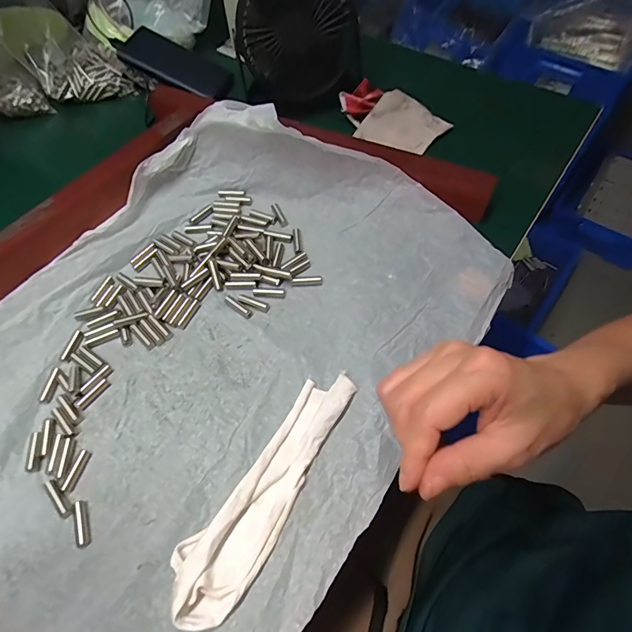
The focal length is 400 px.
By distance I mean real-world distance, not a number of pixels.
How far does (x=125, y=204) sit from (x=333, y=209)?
8.19 inches

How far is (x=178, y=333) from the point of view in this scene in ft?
1.14

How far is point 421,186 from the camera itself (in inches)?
15.08

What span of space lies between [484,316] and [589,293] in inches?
48.45

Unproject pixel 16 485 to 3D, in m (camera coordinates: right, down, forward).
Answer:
(-0.214, 0.121, 0.287)

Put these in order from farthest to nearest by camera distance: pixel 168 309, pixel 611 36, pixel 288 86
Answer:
1. pixel 611 36
2. pixel 288 86
3. pixel 168 309

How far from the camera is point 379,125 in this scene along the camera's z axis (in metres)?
0.45

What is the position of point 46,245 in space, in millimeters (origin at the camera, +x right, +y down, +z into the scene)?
(-257, -67, 381)

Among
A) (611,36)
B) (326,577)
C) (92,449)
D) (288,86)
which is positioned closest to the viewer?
(326,577)

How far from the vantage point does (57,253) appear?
0.39 m

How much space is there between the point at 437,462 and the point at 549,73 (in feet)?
3.79

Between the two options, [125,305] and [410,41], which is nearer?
[125,305]

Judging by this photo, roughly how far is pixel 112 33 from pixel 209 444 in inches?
20.27

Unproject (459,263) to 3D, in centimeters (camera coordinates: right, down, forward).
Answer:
(13.1, -4.8, 36.7)

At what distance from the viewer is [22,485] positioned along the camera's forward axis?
0.940 ft

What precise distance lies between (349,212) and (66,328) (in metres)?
0.28

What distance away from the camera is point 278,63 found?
0.47 meters

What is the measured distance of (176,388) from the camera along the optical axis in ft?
1.05

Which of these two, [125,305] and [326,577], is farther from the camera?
[125,305]

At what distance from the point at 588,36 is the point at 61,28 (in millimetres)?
1129

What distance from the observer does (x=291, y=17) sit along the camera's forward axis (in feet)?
1.42

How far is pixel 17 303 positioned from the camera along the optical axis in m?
0.37

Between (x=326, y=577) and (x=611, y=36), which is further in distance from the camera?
(x=611, y=36)
